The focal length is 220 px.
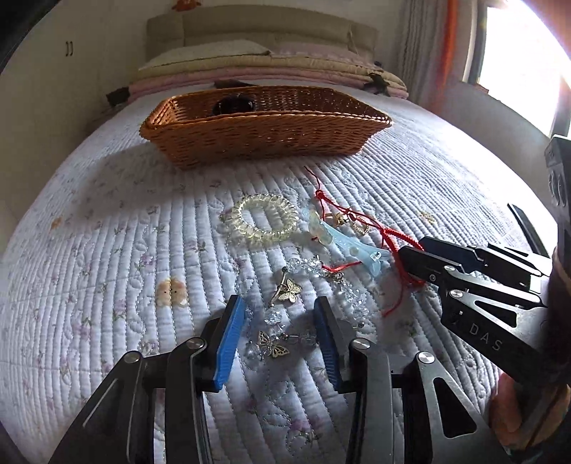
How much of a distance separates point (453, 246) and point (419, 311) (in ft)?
0.191

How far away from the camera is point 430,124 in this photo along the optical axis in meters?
0.617

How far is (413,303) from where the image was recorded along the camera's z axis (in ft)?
0.420

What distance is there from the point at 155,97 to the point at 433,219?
977 mm

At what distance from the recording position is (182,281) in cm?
13.0

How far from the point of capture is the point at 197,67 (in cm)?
77.5

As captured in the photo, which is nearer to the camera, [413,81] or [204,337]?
[204,337]

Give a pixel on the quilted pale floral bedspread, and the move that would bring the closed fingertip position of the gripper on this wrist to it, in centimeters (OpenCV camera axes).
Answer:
(106, 250), offset (-14.3, -3.0, 0.9)

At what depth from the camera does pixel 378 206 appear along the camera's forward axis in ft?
0.641

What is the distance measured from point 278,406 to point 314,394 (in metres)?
0.019

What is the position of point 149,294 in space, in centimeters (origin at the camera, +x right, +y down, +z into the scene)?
(-8.4, 3.2, 12.0)

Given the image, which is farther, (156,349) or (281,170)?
(281,170)

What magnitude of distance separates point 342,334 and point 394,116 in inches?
27.75

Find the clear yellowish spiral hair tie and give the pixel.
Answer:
[260,221]

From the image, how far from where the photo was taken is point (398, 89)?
3.490 feet

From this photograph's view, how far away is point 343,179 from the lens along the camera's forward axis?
21.9 cm

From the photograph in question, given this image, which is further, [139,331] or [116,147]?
[116,147]

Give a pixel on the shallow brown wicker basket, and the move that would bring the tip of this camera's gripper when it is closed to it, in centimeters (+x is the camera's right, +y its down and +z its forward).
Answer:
(264, 139), offset (-1.7, -14.2, 7.8)

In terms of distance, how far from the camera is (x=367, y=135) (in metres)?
0.229

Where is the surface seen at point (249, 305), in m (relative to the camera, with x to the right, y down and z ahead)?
(-0.018, 0.035, 0.123)
